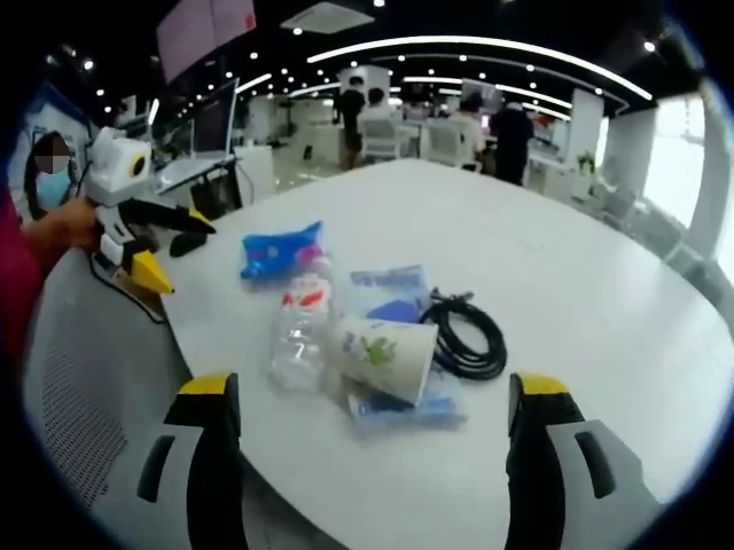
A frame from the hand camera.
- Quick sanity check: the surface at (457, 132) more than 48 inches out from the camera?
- yes
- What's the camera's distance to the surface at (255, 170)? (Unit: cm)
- The camera is 179.1 centimeters from the surface at (255, 170).
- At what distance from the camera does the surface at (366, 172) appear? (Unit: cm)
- The depth is 88.6 centimeters.
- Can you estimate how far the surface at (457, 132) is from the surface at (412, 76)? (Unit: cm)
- About 368.6 centimeters apart.
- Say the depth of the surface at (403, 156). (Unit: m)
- I'd estimate 3.125 meters.
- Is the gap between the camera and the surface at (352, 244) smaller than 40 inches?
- yes
